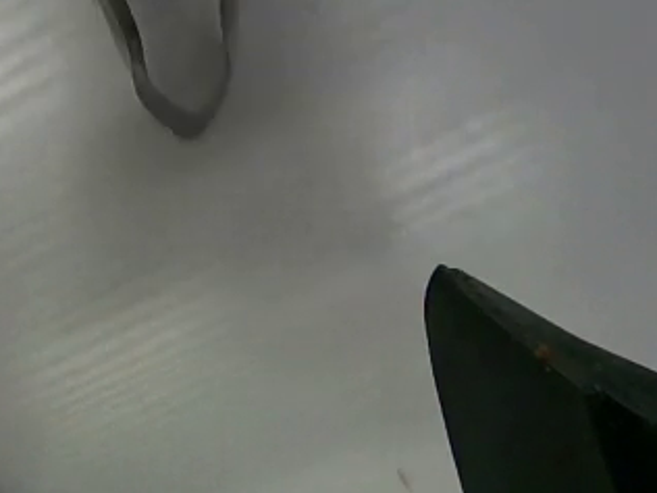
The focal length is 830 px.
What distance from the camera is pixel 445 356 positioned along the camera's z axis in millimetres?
144

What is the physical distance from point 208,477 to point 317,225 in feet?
0.257

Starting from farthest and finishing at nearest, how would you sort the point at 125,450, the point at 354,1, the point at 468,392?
the point at 125,450 → the point at 354,1 → the point at 468,392

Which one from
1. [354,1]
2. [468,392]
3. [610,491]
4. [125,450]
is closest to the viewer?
[610,491]

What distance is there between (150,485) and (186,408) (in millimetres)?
26

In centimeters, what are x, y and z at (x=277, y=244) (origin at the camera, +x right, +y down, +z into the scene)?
(-1.3, -0.1, 21.1)

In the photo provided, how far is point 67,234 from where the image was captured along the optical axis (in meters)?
0.203

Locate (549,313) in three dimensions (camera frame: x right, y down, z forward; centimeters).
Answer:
(5.7, 1.7, 22.7)

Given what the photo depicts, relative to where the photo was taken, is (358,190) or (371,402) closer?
(358,190)

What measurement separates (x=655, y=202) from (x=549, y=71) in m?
0.045

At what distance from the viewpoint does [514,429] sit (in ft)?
0.369

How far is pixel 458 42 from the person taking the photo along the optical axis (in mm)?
200

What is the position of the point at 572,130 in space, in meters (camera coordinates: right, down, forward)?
(0.060, -0.029, 0.212)

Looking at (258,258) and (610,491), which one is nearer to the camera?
(610,491)

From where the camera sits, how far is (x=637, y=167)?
0.217 metres

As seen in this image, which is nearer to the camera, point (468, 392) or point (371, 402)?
point (468, 392)

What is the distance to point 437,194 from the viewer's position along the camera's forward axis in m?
0.212

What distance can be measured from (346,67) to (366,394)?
88 millimetres

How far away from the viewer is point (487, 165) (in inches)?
8.33

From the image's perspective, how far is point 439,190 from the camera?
21.2 centimetres

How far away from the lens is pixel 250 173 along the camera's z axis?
8.02 inches

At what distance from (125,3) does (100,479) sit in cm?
12.9

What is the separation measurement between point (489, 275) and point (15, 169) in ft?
0.407
